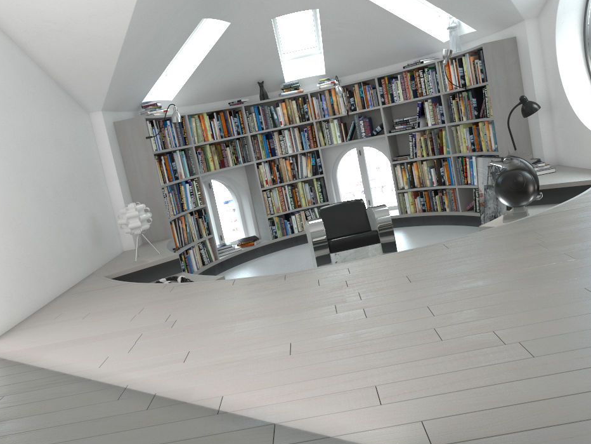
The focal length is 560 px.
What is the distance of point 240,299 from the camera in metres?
3.22

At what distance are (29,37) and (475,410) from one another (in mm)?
4309

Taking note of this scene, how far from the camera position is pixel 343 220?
603cm

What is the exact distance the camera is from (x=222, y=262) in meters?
7.20

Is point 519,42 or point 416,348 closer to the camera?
point 416,348

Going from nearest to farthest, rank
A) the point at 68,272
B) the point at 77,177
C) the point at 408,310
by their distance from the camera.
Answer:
the point at 408,310 → the point at 68,272 → the point at 77,177

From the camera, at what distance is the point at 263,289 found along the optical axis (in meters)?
3.34

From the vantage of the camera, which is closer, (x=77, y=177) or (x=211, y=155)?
(x=77, y=177)

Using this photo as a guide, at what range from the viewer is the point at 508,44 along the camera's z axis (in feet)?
19.1

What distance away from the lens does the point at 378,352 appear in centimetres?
214

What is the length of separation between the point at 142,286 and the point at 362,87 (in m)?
4.59

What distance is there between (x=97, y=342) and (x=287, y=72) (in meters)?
5.63

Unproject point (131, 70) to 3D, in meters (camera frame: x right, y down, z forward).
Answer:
(-1.60, -1.48, 5.43)

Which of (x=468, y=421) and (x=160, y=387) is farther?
(x=160, y=387)

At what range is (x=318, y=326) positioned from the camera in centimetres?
254

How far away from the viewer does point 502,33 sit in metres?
6.09

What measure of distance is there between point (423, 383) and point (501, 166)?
10.1 ft

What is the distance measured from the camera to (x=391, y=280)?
3002mm

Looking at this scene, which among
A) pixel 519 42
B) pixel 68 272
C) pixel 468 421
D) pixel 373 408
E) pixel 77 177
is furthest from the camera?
pixel 519 42

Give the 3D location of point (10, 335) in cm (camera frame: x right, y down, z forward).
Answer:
(-177, 70, 347)

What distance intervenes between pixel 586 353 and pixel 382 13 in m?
5.57

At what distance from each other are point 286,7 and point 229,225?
2188 centimetres

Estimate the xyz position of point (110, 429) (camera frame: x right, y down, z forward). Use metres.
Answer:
(-0.64, 0.72, 1.95)
